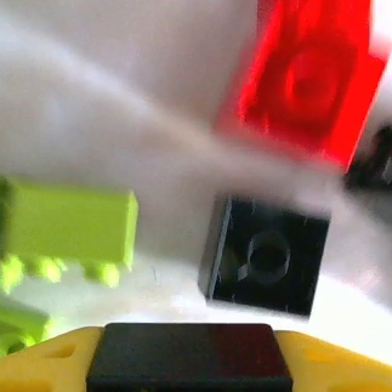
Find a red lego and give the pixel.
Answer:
(308, 21)

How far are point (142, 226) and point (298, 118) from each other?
6.4 centimetres

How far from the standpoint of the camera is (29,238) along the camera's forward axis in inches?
4.81

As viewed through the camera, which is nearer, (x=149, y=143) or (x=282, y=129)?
(x=282, y=129)

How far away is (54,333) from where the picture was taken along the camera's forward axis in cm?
15.4

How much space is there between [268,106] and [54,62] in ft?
0.244

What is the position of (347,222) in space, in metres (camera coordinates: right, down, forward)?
(0.052, 0.009, 0.167)

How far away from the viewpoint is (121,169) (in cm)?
15.6

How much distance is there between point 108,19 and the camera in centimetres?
15.3

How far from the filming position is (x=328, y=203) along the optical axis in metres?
0.165

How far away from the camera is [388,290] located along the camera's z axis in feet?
0.555

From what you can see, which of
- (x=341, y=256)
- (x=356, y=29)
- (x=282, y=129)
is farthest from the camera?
(x=341, y=256)

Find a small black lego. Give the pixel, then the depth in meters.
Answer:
(188, 379), 0.072 meters

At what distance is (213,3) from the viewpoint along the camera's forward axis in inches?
6.22

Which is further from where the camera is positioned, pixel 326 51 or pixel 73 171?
pixel 73 171

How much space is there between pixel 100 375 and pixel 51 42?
11.4cm

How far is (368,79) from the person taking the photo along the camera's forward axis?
122 mm

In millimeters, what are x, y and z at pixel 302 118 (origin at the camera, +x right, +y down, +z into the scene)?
(27, -20, 121)
